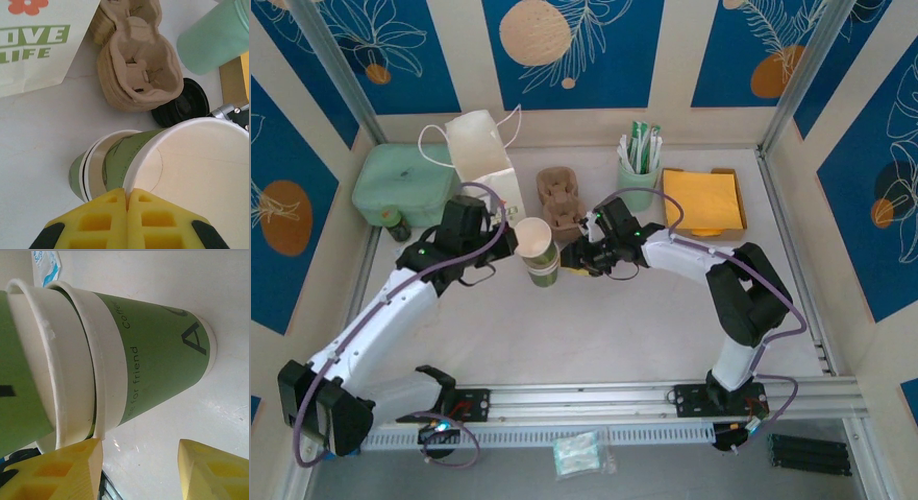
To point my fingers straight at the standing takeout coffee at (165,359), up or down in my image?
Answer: up
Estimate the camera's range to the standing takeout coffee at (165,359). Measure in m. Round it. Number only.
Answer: 0.11
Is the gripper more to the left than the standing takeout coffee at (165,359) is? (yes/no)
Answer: yes
